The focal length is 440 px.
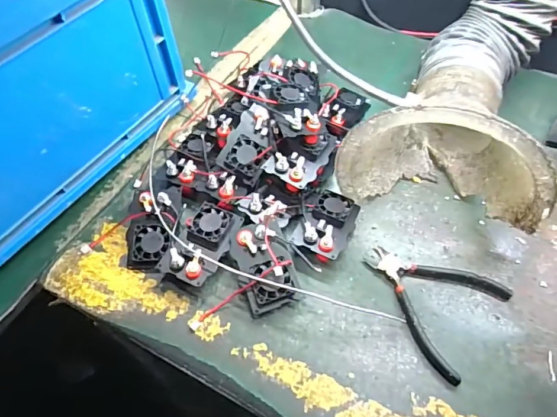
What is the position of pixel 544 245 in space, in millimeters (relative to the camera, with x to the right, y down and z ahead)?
(301, 42, 492)

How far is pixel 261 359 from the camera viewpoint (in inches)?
17.21

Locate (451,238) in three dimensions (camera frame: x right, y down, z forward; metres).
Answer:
(0.197, 0.033, 0.501)

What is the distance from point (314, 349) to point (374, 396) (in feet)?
0.224

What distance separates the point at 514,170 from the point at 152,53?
0.426 meters

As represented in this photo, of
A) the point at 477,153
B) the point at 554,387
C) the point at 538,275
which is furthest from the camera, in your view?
the point at 477,153

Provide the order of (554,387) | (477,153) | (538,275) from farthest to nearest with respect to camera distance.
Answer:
(477,153) > (538,275) > (554,387)

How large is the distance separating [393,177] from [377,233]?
80 millimetres

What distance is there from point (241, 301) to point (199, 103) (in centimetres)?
30.2

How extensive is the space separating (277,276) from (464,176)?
10.42 inches

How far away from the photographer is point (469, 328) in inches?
17.53

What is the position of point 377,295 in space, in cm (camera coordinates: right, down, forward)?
(10.4, 9.0, 46.6)

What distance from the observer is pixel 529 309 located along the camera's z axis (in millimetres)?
451

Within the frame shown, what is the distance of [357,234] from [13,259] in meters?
0.379

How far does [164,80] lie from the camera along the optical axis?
56.6 cm

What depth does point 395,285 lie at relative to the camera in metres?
0.466

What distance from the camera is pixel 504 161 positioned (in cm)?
48.2

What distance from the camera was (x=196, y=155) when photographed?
1.820ft

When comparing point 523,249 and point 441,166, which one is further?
point 441,166

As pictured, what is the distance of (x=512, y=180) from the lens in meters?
0.462

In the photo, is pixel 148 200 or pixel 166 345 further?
pixel 148 200

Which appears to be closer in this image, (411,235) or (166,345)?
(166,345)

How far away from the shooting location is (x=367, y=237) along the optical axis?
50.6cm
